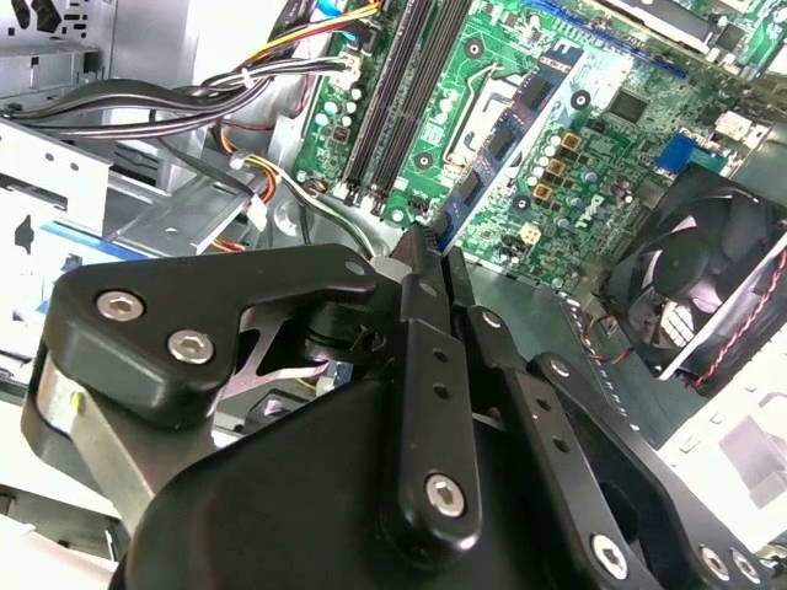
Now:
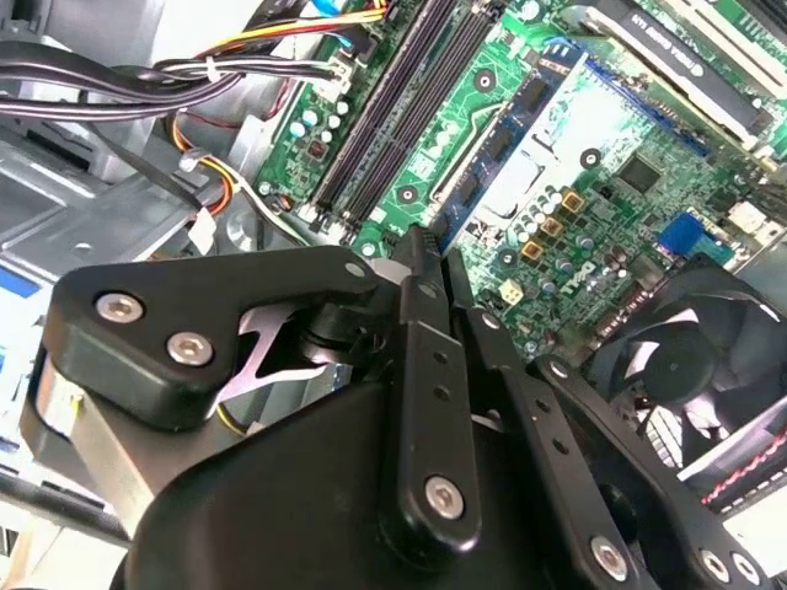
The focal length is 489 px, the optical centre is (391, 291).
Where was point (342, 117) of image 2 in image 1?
[357, 102]
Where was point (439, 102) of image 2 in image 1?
[437, 74]
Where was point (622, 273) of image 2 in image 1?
[629, 199]
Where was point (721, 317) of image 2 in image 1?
[714, 214]
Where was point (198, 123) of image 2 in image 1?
[238, 131]
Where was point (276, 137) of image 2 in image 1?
[304, 130]
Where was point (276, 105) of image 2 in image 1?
[300, 102]
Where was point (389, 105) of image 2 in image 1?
[395, 84]
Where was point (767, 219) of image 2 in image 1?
[753, 124]
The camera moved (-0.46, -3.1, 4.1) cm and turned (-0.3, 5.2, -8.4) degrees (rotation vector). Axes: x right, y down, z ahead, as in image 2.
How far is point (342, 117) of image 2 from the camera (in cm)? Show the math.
In image 1: (357, 102)
Lens distortion: small
Without the rotation = (357, 102) rotated by (0.3, -5.2, 8.4) degrees = (341, 91)
Shift in y = 91 − 117 = -26 px
Pixels from centre = 91 − 291 = -200 px
Depth = (focal length × move down − pixels from centre × move ahead) / shift = (489 × (-3.1) − (-200) × 4.1) / (-26) = (-1515.9 − (-820)) / (-26) = -695.9 / (-26) = 26.8 cm
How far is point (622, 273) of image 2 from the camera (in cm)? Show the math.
In image 1: (629, 199)
Lens distortion: small
Without the rotation = (629, 199) rotated by (0.3, -5.2, 8.4) degrees = (587, 231)
Shift in y = 231 − 273 = -42 px
Pixels from centre = 231 − 291 = -60 px
Depth = (focal length × move down − pixels from centre × move ahead) / shift = (489 × (-3.1) − (-60) × 4.1) / (-42) = (-1515.9 − (-246)) / (-42) = -1269.9 / (-42) = 30.2 cm
